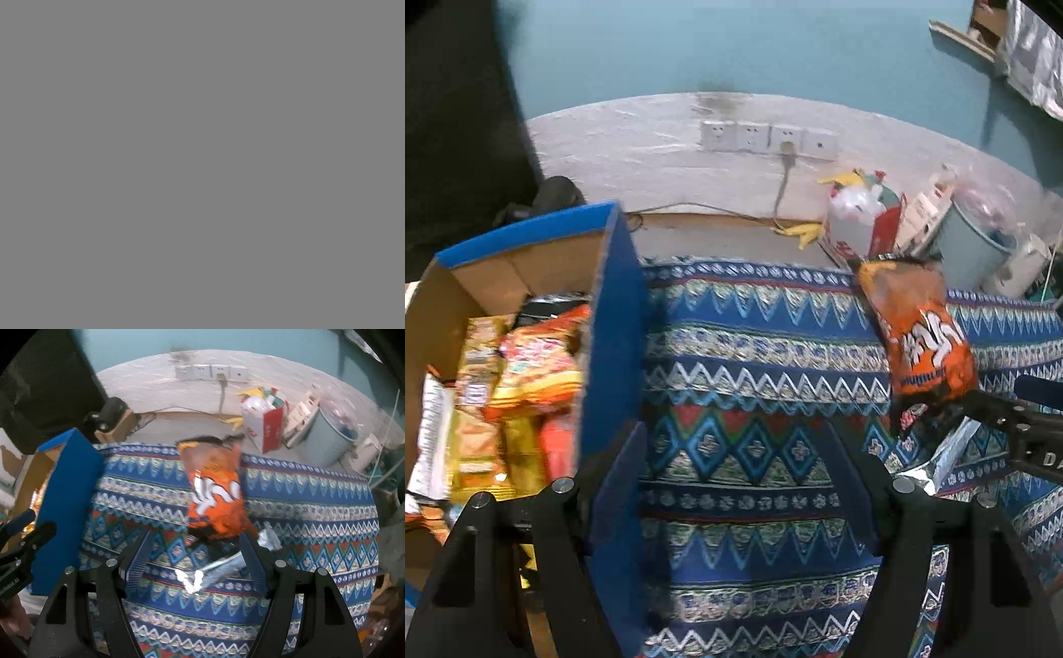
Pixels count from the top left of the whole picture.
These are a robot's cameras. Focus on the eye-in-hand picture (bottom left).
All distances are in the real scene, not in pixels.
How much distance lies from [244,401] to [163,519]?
55.7 cm

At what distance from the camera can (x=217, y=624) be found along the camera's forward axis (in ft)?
0.570

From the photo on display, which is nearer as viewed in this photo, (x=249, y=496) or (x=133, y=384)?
(x=249, y=496)

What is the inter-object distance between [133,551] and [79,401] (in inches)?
37.67

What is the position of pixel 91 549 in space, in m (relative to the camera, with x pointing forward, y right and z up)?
(0.219, -0.186, -0.100)

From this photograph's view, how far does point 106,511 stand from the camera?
24.8 centimetres

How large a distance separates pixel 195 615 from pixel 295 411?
834 millimetres

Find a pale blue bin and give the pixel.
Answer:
(329, 440)

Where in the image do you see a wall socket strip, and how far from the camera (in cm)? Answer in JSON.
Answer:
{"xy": [209, 371], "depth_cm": 56.5}

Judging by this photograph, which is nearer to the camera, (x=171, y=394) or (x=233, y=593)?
(x=233, y=593)

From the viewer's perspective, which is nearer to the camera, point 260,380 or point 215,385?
point 260,380

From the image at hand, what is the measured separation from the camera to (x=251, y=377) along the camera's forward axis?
1.759 ft

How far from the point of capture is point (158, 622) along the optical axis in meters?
0.179

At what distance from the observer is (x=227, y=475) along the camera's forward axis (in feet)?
0.639

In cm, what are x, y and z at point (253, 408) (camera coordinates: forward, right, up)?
(49.1, 21.1, 31.3)

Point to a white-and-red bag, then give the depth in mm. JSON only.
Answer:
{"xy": [266, 422], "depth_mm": 517}

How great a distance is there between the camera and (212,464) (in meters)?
0.186

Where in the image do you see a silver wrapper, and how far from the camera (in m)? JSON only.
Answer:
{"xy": [212, 574], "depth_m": 0.190}

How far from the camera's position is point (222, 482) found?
7.32 inches

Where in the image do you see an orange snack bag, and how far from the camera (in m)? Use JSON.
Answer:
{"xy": [215, 501], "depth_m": 0.177}

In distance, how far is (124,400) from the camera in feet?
2.613

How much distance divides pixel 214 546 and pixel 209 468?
120 mm
